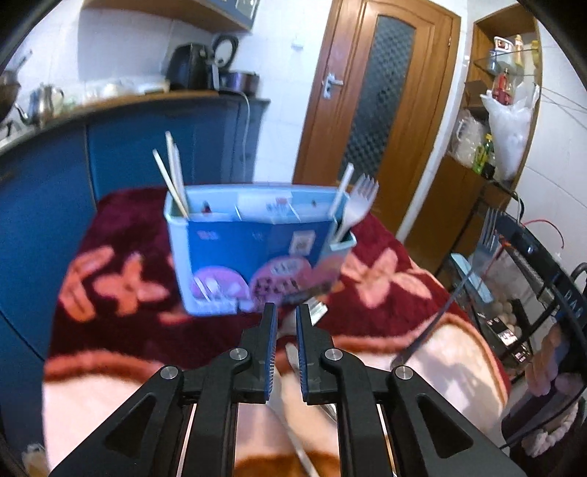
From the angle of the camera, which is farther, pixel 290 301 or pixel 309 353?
pixel 290 301

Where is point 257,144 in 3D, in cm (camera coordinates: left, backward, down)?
(21.4, -143.3, -73.6)

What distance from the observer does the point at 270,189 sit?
22.9 centimetres

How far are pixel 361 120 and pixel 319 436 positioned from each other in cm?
150.9

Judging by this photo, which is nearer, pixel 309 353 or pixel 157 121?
pixel 309 353

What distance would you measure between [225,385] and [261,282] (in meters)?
0.148

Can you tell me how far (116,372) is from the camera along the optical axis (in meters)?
0.139

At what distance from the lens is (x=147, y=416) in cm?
4.6

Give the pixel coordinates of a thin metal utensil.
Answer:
(297, 371)

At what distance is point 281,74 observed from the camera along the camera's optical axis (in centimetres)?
113.6

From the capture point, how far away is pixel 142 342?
0.173m

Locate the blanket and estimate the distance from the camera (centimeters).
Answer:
(121,227), 29.3 centimeters

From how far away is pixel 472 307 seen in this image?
389 millimetres

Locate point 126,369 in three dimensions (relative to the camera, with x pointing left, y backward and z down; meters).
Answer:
(0.148, -0.146, 0.108)

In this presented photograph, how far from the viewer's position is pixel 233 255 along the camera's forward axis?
7.07 inches

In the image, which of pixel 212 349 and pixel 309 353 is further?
pixel 212 349

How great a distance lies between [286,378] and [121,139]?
0.636 metres

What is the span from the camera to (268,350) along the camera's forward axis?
0.269 feet

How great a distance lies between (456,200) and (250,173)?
132.8cm
